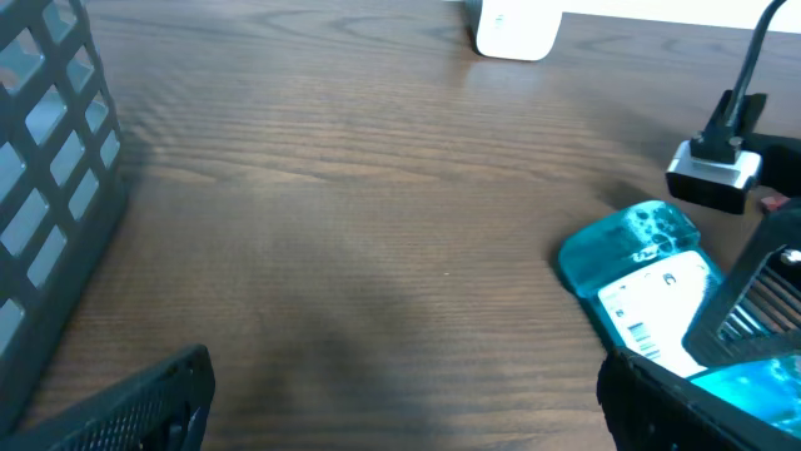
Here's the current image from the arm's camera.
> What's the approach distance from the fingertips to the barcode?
10.3 cm
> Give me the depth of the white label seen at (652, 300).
22.5 cm
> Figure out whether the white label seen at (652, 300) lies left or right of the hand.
right
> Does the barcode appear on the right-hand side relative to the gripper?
yes
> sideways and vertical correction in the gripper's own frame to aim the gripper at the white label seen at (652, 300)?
right 14.0 cm / down 6.4 cm
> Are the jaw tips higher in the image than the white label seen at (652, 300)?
no
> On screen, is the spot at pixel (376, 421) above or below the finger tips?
below
